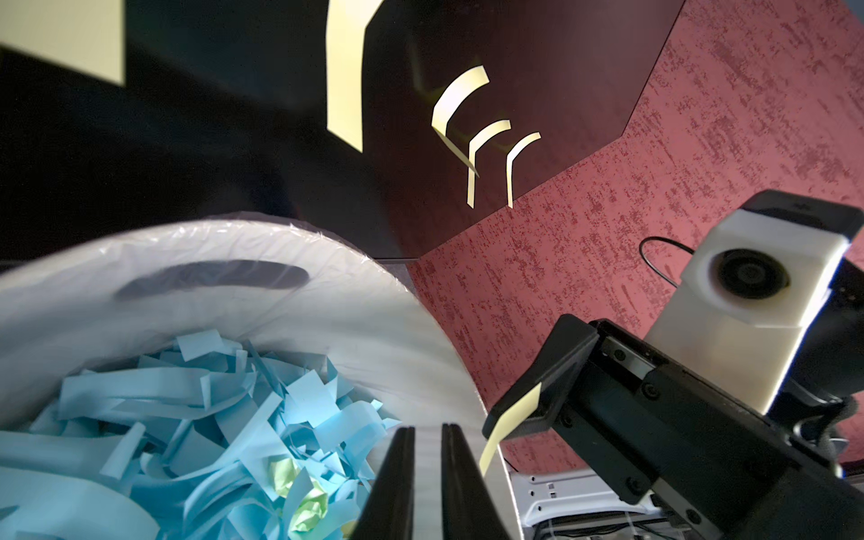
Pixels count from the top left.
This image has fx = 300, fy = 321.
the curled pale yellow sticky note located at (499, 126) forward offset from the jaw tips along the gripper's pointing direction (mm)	191
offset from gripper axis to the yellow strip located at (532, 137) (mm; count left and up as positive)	[-96, 62]
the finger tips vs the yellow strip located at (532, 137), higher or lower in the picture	lower
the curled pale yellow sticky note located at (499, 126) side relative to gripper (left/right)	right
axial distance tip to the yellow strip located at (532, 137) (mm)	238
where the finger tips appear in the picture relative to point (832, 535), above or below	above
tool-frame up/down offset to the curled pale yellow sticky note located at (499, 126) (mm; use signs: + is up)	73
